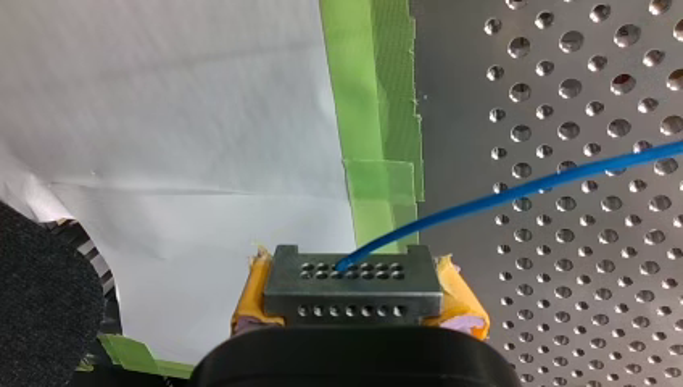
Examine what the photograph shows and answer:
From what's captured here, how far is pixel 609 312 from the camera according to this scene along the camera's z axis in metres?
0.274

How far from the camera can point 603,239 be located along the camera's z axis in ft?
0.817

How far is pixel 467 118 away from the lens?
231mm

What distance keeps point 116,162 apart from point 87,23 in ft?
0.338

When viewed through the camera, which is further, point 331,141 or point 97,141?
point 97,141

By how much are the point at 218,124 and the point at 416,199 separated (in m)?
0.126

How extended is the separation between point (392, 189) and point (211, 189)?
13.0 cm

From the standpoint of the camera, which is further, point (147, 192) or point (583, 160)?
point (147, 192)

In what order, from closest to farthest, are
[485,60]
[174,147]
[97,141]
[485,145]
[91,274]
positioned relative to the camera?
[485,60] < [485,145] < [174,147] < [97,141] < [91,274]

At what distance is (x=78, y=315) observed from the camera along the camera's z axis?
42.0 centimetres

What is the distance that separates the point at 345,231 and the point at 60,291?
0.280m

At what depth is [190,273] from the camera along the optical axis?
1.294ft

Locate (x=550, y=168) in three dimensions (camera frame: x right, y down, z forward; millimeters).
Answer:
(99, -18, 234)

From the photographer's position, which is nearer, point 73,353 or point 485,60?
point 485,60

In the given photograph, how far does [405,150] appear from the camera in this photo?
250 mm

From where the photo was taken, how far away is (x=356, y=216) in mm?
286

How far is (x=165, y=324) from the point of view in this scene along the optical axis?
449 millimetres

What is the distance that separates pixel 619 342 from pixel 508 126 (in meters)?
0.155

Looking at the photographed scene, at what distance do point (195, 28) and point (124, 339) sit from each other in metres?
0.346

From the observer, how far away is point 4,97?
34.8 cm

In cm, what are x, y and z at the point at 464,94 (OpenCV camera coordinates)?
(5.6, -5.2, 22.5)

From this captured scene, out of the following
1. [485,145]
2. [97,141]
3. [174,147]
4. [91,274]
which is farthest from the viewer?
[91,274]

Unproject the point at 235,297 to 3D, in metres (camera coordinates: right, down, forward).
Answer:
(-0.086, 0.072, 0.388)
